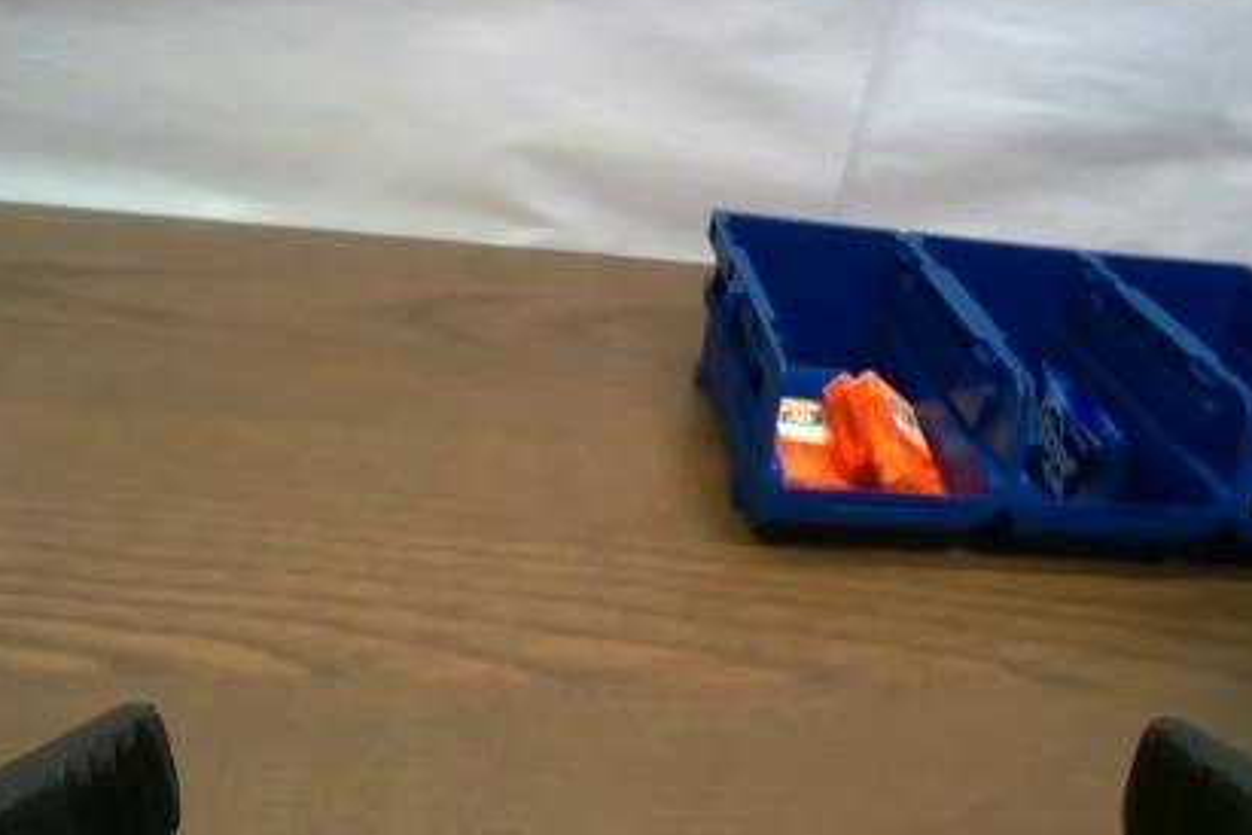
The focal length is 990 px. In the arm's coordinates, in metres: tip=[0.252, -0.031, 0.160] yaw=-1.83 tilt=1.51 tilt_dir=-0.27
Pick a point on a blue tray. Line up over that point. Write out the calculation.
Blue tray: pixel (726, 345)
Going straight down, the gripper lands: below the image
Error right in the image ≈ 0.038 m
Error up in the image ≈ 0.336 m
Image right, in the arm's axes = (cos(yaw), sin(yaw)) = (cos(-1.83), sin(-1.83)) = (-0.256, -0.967)
Image up, in the arm's axes = (-sin(yaw), cos(yaw)) = (0.967, -0.256)
Move = error right × image right + error up × image up = 0.038 × (-0.256, -0.967) + 0.336 × (0.967, -0.256) = (0.315, -0.123) m
New position = tip + move = (0.252, -0.031) + (0.315, -0.123) = (0.567, -0.154) m
Length of the move = √(0.315² + (-0.123)²) = 0.338 m
Lined up already (within 0.02 m)? 0.338 ≥ 0.02, so no
